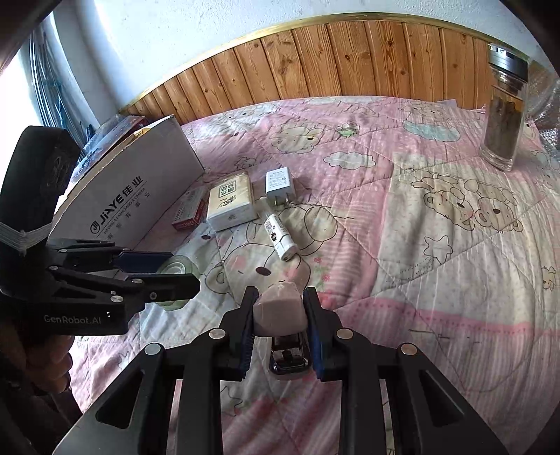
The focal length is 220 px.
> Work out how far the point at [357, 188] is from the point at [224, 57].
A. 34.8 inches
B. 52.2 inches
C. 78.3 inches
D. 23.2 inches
D
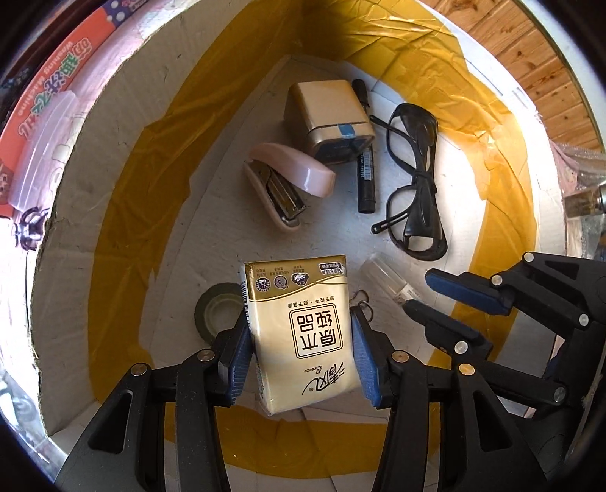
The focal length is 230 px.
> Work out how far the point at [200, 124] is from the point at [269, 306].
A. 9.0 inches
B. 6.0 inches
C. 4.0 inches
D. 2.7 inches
C
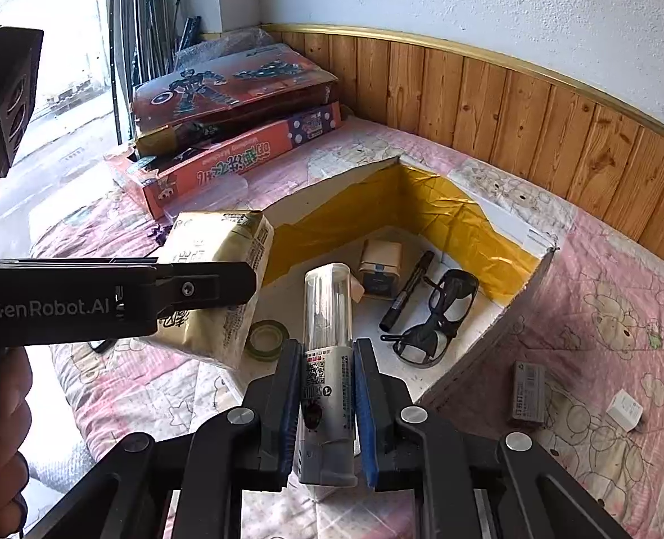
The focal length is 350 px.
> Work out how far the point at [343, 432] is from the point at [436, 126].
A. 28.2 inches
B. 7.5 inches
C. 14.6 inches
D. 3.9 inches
A
